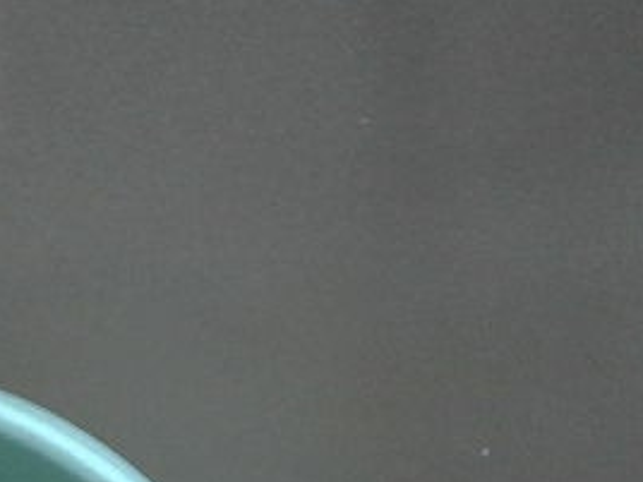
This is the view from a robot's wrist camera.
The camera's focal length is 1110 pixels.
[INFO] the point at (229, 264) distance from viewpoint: 18.4 cm.
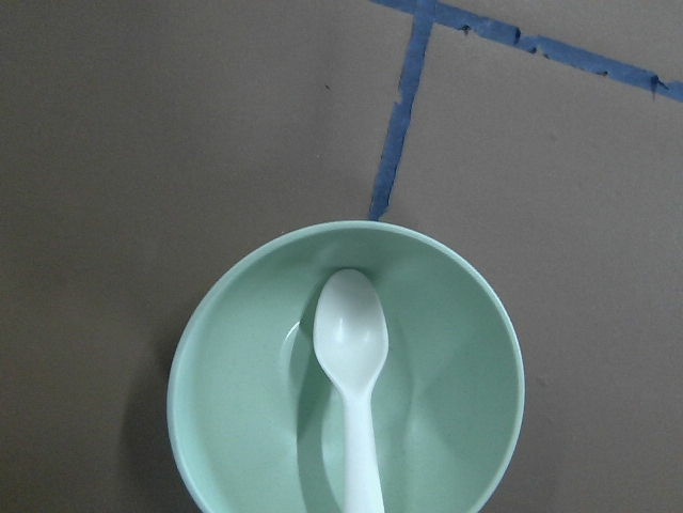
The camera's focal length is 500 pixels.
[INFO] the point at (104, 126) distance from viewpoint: 22.0 cm.
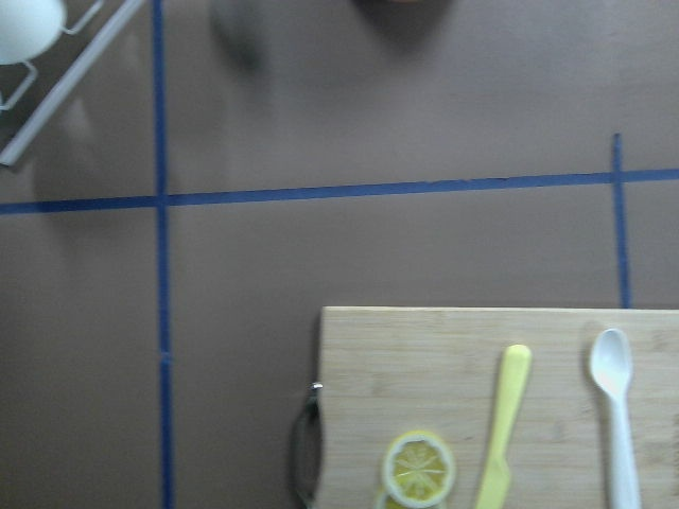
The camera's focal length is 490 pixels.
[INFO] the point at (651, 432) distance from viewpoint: 41.3 cm.
